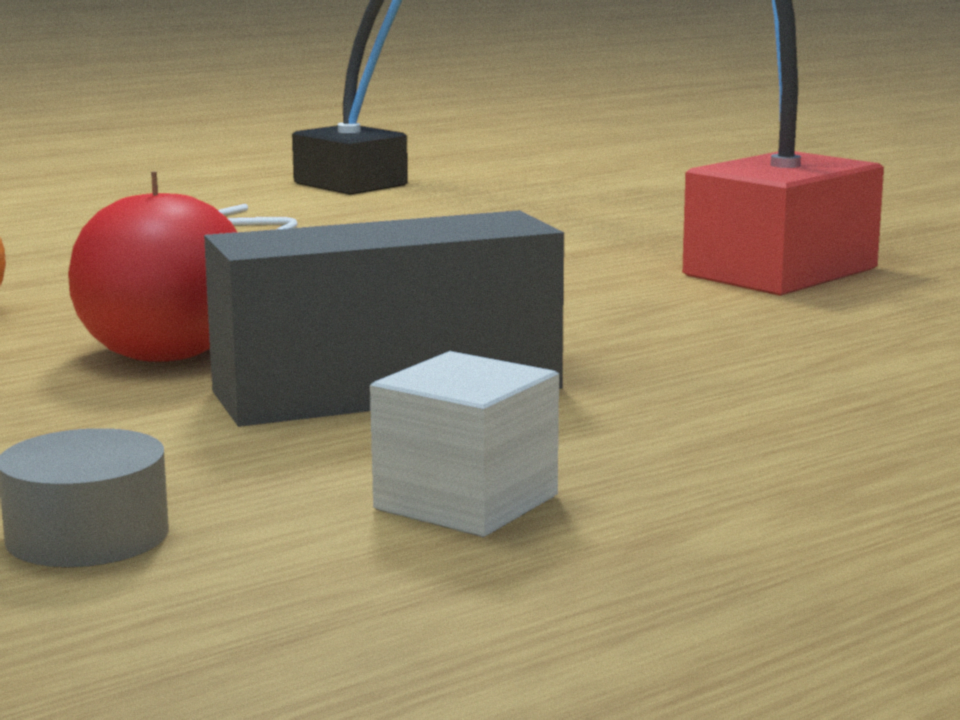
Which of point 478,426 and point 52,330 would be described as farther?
point 52,330

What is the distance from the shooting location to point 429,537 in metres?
0.53

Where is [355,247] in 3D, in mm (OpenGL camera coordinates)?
(-48, 43, -638)

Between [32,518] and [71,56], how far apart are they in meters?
1.49

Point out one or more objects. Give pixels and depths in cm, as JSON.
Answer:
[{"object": "cube", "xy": [465, 442], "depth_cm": 52.3}]

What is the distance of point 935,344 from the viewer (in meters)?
0.74

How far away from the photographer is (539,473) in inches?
21.70

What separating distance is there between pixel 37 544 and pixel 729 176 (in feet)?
1.45

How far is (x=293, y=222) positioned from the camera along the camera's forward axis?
98.3 centimetres

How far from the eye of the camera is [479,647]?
455 mm

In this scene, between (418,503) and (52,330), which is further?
(52,330)

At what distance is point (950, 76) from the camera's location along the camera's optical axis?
1689mm

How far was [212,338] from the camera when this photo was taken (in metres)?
0.67

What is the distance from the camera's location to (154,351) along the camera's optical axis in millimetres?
699

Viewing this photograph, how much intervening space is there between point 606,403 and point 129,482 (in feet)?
0.73

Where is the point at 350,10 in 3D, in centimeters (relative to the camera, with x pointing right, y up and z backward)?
(-19.6, 53.0, -250.9)

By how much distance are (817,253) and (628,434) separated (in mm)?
255

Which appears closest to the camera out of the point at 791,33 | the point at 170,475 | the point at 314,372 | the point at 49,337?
the point at 170,475
